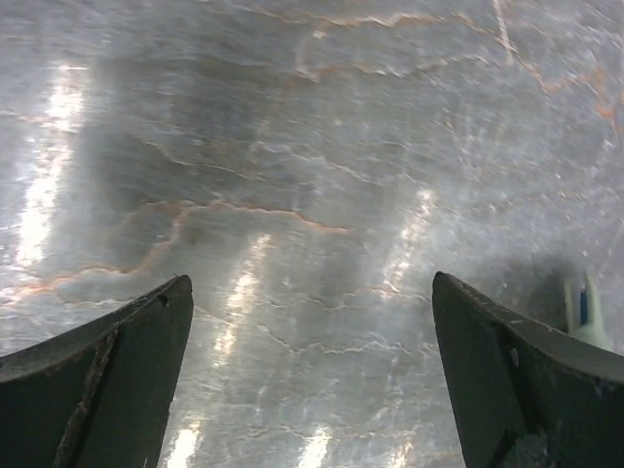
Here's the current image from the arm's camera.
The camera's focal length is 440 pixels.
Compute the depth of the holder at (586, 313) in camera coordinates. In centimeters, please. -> ~29.4 cm
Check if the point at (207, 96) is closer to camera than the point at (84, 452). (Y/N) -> N
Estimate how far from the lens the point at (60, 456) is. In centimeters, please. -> ~7.3 cm
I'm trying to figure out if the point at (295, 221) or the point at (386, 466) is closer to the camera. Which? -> the point at (295, 221)
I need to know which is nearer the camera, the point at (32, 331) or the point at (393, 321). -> the point at (32, 331)
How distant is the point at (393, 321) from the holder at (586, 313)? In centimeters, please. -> ~15.2 cm
